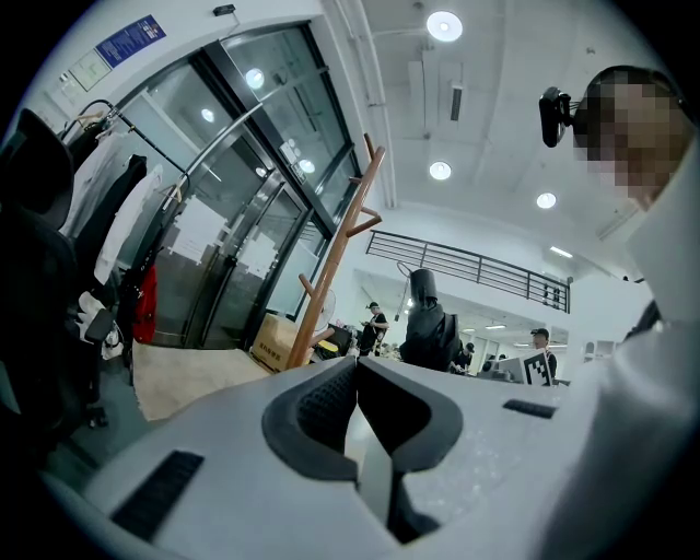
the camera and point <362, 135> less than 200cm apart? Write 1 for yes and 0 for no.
0
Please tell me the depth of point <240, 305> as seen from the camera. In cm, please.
186.5cm
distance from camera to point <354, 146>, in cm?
294.8cm
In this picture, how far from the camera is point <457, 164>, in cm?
317.1cm
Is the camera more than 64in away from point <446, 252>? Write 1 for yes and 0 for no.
1
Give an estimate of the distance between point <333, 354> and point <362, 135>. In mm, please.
4055mm
